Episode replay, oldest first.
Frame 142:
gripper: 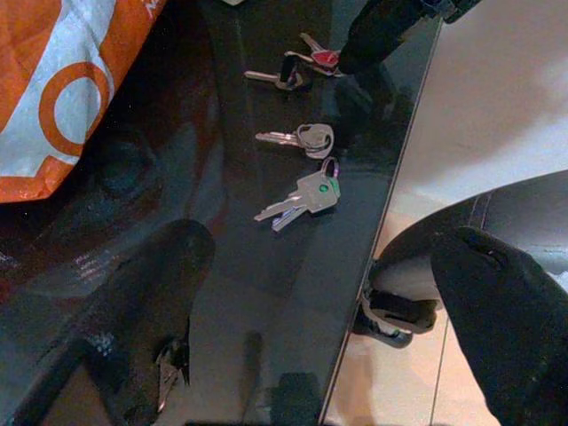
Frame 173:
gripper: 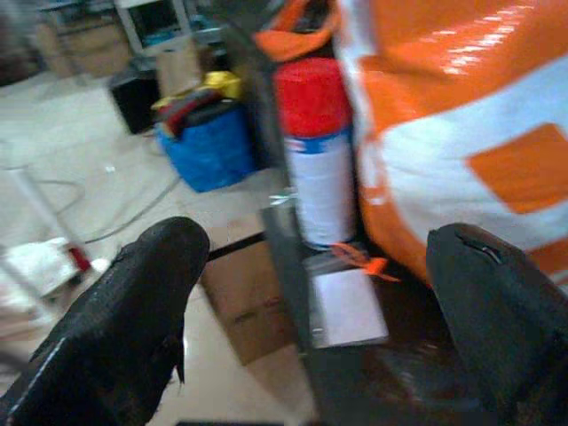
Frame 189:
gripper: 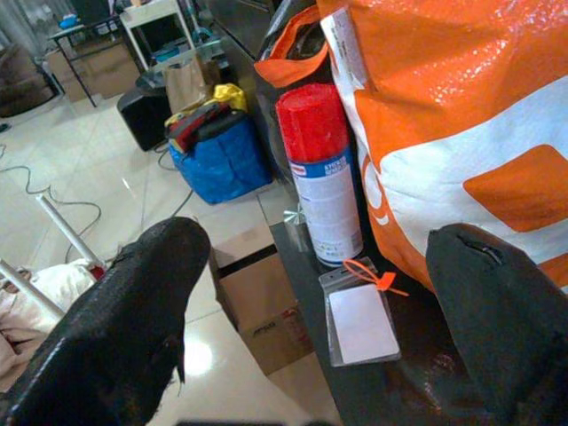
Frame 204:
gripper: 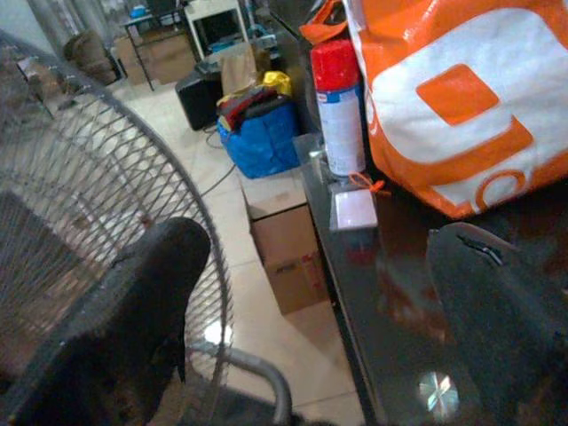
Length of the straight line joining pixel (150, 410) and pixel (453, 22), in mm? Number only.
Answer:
349
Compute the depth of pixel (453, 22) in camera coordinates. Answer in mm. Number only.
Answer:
300
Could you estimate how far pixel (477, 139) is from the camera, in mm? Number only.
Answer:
341
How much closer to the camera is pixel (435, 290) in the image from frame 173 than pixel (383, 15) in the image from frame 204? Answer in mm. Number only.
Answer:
234
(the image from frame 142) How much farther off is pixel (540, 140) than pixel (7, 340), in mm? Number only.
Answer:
456
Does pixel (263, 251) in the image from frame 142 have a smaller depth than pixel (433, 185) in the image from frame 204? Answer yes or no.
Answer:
yes
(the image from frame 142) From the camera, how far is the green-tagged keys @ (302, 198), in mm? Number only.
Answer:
234
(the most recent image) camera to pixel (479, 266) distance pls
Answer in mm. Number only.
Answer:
75
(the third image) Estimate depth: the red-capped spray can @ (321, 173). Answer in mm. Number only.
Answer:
336
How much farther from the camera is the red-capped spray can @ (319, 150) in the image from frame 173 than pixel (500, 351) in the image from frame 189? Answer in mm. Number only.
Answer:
256
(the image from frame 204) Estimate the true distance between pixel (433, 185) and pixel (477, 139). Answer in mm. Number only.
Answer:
63
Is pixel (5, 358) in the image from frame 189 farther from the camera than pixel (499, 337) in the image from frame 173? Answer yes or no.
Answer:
yes
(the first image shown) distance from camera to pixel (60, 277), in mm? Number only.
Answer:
221
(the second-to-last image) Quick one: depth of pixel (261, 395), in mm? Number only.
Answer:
868
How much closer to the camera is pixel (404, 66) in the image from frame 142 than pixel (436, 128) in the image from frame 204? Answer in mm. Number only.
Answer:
54
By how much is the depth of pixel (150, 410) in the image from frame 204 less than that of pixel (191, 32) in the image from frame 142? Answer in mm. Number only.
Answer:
240
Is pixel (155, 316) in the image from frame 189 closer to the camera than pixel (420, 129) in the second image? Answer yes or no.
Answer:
yes
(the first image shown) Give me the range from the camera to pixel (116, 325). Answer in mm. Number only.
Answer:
60
